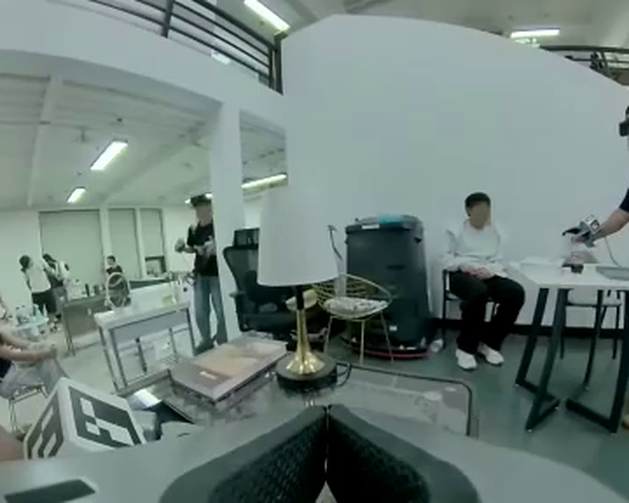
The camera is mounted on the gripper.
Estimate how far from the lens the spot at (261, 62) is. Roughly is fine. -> That's 308 centimetres.
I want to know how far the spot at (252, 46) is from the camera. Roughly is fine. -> 292 centimetres from the camera.
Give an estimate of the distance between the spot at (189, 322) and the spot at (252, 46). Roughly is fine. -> About 330 centimetres apart.
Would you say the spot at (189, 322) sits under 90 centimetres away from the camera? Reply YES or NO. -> NO.
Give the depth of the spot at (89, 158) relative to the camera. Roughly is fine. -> About 331 centimetres.
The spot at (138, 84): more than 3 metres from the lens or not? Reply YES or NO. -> NO.
